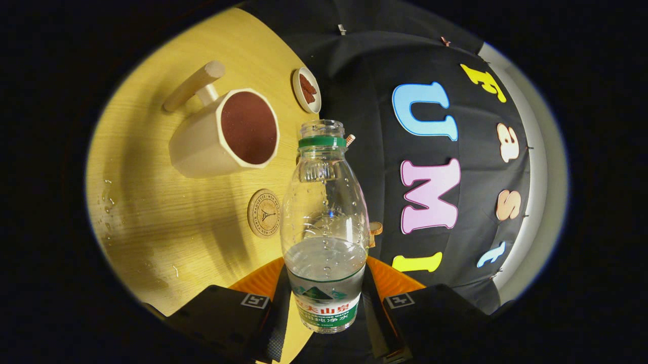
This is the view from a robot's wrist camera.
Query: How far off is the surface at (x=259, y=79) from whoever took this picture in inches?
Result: 10 inches
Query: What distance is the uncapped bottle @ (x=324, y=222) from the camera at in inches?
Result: 4 inches
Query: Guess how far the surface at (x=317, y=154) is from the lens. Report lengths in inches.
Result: 4 inches
